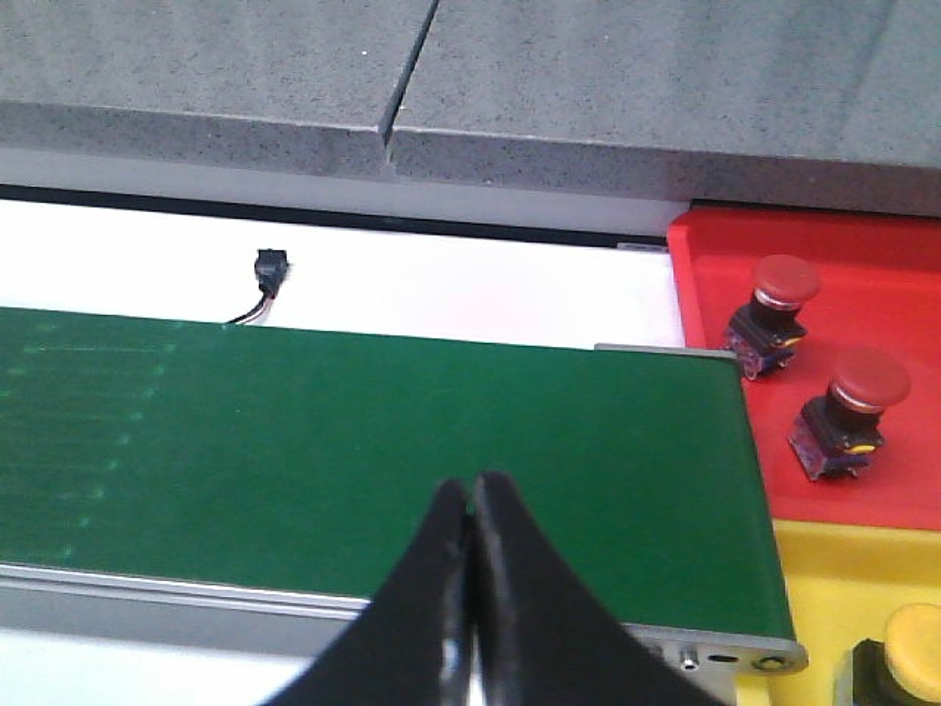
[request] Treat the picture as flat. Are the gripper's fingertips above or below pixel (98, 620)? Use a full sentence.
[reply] In the picture, the gripper's fingertips are above pixel (98, 620).
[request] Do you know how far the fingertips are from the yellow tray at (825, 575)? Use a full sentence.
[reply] The yellow tray at (825, 575) is located 12.9 in from the end effector's fingertips.
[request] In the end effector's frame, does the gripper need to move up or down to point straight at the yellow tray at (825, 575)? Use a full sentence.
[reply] In the end effector's frame, pointing straight at the yellow tray at (825, 575) requires the gripper to move down.
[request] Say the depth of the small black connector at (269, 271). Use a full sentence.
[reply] The small black connector at (269, 271) has a depth from the camera of 20.4 in.
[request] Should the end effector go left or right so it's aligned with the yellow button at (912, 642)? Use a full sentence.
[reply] To line up with the yellow button at (912, 642), the gripper must shift right.
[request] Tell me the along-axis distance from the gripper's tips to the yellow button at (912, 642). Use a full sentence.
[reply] The yellow button at (912, 642) lies ahead of the gripper tips, along the gripper axis, by 4.9 in.
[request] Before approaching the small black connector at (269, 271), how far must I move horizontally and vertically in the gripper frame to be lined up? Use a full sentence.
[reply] The alignment correction needed for the small black connector at (269, 271) in gripper coordinates is 5.8 in left and 2.7 in down.
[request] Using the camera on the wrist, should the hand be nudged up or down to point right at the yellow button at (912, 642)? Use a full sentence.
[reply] In this camera frame, the fingers aim at the yellow button at (912, 642) once they move down.
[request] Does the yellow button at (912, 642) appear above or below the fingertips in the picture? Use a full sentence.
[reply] The yellow button at (912, 642) appears below the fingertips in the picture.
